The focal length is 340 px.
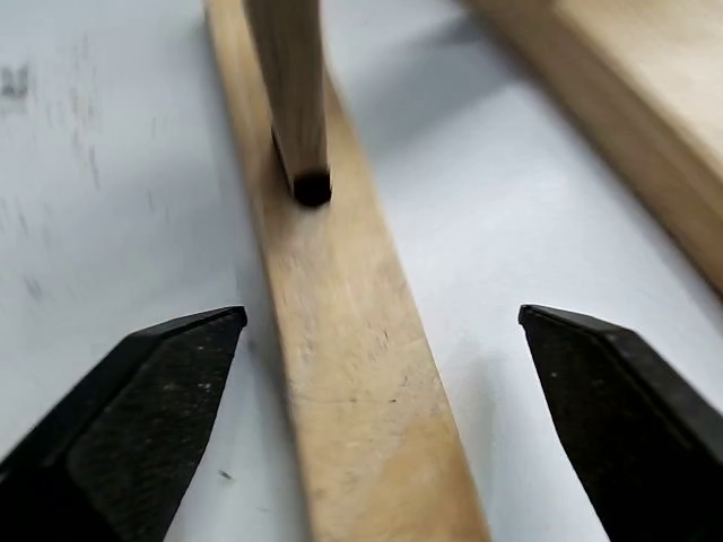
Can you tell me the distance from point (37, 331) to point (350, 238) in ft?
0.330

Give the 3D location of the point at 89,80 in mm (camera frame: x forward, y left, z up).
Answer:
(145, 121, 91)

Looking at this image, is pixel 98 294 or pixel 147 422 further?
pixel 98 294

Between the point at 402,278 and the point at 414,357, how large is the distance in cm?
2.5

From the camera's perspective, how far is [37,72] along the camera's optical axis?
14.6 cm

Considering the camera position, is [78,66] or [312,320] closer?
[312,320]

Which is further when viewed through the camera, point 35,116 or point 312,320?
point 35,116

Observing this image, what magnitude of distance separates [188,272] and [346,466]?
0.081 metres

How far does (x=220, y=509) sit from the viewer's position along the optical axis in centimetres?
9.0

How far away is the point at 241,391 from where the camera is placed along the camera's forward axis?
102 millimetres

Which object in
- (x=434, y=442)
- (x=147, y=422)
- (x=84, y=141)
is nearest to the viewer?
(x=147, y=422)

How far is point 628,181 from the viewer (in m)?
0.141

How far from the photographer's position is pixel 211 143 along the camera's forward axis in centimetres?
13.6

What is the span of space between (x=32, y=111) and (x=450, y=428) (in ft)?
0.656

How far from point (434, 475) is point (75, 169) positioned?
0.162m

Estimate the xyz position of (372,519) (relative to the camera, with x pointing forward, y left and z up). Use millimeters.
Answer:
(75, 0, -50)

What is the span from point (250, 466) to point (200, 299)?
0.176ft

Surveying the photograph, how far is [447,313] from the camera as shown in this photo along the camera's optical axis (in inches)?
4.41

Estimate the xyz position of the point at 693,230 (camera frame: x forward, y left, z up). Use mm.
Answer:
(126, -120, 23)

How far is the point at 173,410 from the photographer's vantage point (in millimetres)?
65

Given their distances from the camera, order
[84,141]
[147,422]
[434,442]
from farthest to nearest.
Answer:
[84,141] > [434,442] > [147,422]

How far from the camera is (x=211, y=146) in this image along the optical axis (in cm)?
13.6

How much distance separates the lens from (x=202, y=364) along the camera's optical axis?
0.076 metres
